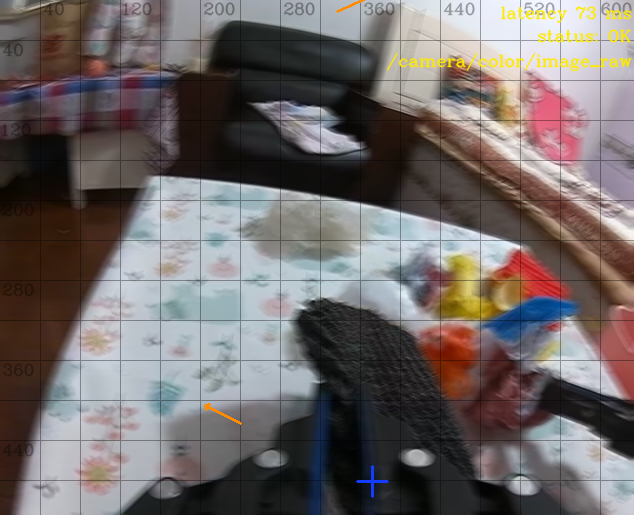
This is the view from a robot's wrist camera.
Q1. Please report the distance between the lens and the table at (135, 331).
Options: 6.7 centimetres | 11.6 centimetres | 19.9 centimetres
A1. 19.9 centimetres

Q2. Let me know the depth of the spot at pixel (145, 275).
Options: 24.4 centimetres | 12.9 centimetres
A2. 24.4 centimetres

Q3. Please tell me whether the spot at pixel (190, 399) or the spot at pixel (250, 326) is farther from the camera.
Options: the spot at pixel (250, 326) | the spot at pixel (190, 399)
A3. the spot at pixel (250, 326)

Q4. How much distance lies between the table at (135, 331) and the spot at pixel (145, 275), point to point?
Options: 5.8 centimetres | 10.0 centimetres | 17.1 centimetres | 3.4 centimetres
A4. 5.8 centimetres

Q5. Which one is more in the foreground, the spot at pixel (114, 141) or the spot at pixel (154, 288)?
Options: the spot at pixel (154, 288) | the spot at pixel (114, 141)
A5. the spot at pixel (154, 288)

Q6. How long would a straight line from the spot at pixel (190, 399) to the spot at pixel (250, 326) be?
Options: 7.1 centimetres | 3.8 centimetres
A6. 7.1 centimetres

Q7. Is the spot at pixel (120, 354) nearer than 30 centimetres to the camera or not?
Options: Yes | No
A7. Yes

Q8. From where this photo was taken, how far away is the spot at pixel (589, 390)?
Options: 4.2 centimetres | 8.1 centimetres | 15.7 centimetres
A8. 15.7 centimetres

